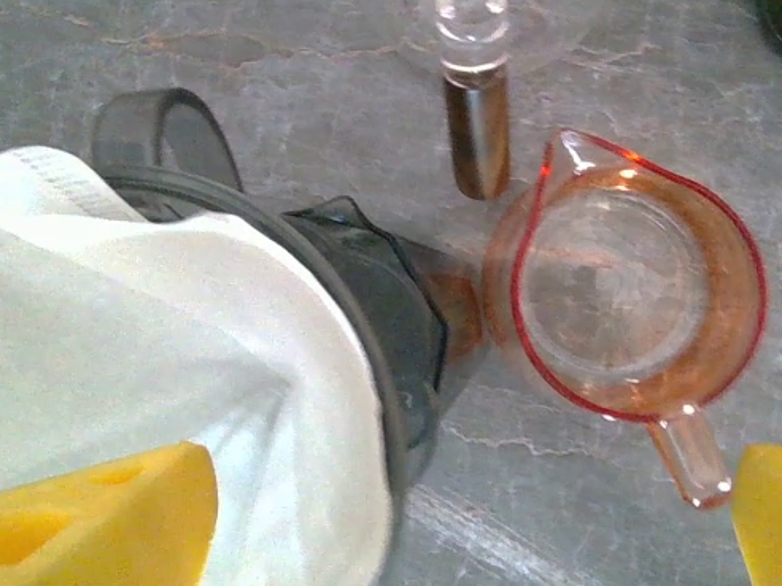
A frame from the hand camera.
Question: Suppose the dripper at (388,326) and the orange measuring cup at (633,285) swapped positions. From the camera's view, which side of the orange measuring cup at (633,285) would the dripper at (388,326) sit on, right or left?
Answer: right

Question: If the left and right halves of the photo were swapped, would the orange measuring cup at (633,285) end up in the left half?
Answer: yes

